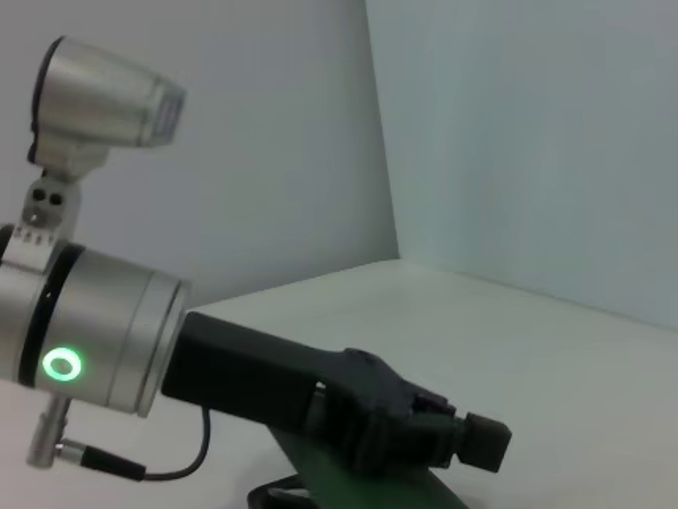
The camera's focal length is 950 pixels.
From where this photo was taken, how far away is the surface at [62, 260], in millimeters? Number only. 357
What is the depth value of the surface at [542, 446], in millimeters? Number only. 503
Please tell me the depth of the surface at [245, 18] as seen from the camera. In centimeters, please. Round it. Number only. 86
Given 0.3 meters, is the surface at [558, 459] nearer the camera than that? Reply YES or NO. NO
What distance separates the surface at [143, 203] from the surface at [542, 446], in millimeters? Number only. 457
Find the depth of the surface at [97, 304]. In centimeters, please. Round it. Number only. 35
